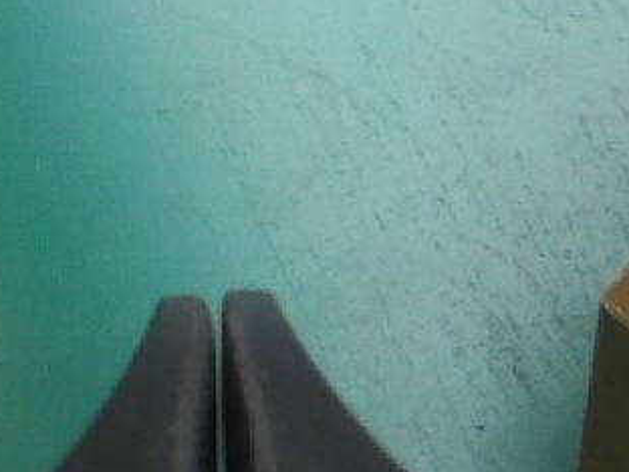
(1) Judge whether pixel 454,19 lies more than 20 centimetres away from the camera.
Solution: yes
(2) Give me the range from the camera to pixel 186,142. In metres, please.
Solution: 0.465 metres
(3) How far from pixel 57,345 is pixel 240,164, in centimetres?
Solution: 11.5 centimetres
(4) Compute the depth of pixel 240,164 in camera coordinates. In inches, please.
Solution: 18.1 inches
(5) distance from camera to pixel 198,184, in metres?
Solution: 0.458 metres
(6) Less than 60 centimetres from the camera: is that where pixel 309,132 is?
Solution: yes
